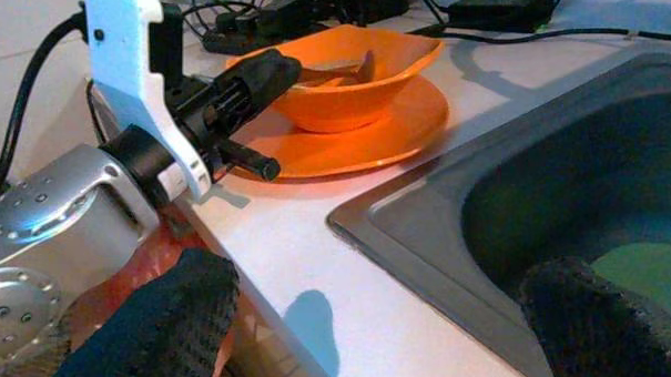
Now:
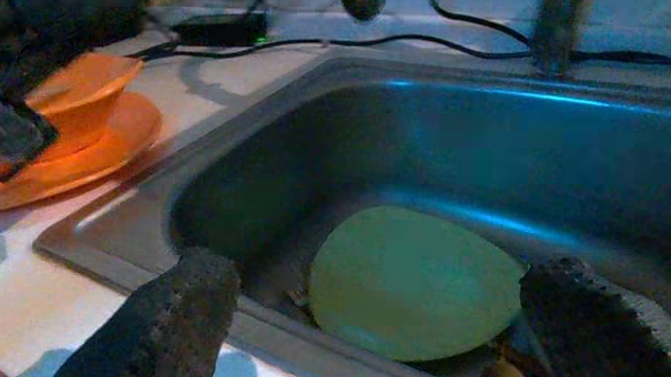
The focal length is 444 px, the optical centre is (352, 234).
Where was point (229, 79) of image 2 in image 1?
[511, 68]
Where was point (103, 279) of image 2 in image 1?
[401, 276]
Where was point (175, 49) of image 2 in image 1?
[444, 30]
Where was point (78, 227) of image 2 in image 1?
[370, 210]
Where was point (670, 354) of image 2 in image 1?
on the gripper
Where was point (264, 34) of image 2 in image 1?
[549, 20]
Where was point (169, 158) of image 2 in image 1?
[455, 150]
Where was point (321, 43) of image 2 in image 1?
[624, 35]
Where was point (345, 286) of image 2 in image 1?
hidden
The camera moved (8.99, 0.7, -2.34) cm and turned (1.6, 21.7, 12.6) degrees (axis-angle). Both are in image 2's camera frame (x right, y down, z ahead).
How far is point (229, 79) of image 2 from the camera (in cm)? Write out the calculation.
In image 1: (511, 68)
Lens distortion: small
Without the rotation = (511, 68) rotated by (-1.6, -21.7, -12.6) degrees = (301, 78)
Shift in x = 301 - 229 = 72 px
Pixels from centre = 301 - 352 = -51 px
Depth = (focal length · move right - pixels from centre · move ahead) / shift = (444 · 8.99 - (-51) · (-2.34)) / 72 = (3991.56 - 119.34) / 72 = 3872.22 / 72 = 53.8 cm
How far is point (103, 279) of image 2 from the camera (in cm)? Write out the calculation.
In image 1: (401, 276)
Lens distortion: small
Without the rotation = (401, 276) rotated by (-1.6, -21.7, -12.6) degrees = (241, 297)
Shift in x = 241 - 103 = 138 px
Pixels from centre = 241 - 352 = -111 px
Depth = (focal length · move right - pixels from centre · move ahead) / shift = (444 · 8.99 - (-111) · (-2.34)) / 138 = (3991.56 - 259.74) / 138 = 3731.82 / 138 = 27.0 cm
